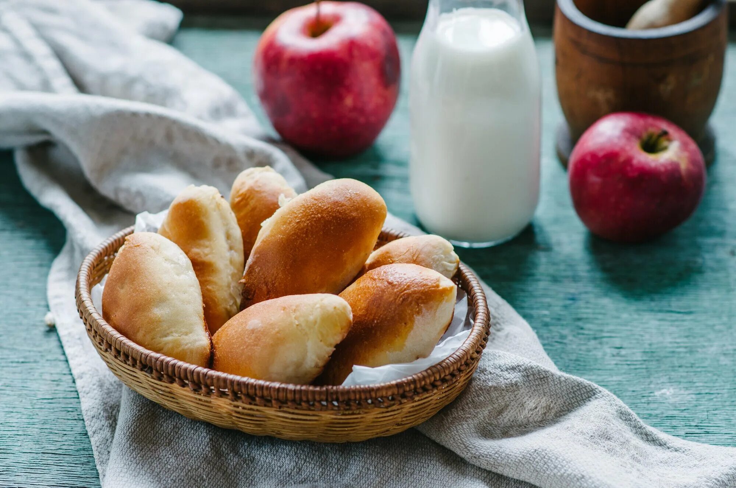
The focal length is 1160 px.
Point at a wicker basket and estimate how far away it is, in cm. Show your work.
Position in the image: (271, 395)
Edge pixels: (97, 351), (453, 398)
Apparent span = sqrt((453 - 97)**2 + (398 - 351)**2) = 359 px
True span ~ 17.8 cm
Distance from the camera = focal length * true span / apparent span = 1160 * 17.8 / 359 = 57.5 cm
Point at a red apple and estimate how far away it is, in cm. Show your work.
Position in the image: (635, 177)
Edge pixels: (570, 187), (704, 165)
Apparent span = sqrt((704 - 570)**2 + (187 - 165)**2) = 136 px
True span ~ 9.1 cm
Distance from the camera = focal length * true span / apparent span = 1160 * 9.1 / 136 = 77.6 cm
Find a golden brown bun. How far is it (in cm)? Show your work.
Position in the image: (314, 242)
Edge pixels: (240, 304), (379, 195)
Apparent span = sqrt((379 - 240)**2 + (304 - 195)**2) = 177 px
True span ~ 9.4 cm
Distance from the camera = focal length * true span / apparent span = 1160 * 9.4 / 177 = 61.6 cm
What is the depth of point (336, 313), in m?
0.57
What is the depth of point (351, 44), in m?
0.88
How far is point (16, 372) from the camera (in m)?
0.69
